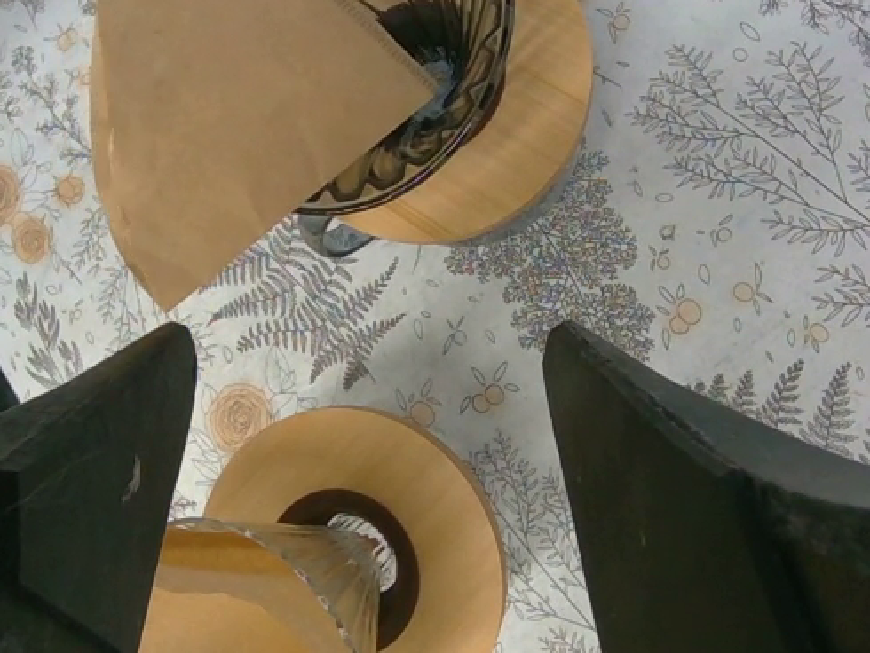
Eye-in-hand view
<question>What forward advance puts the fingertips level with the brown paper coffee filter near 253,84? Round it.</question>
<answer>Approx. 3in.</answer>
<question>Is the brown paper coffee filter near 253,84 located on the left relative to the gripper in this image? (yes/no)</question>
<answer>yes</answer>
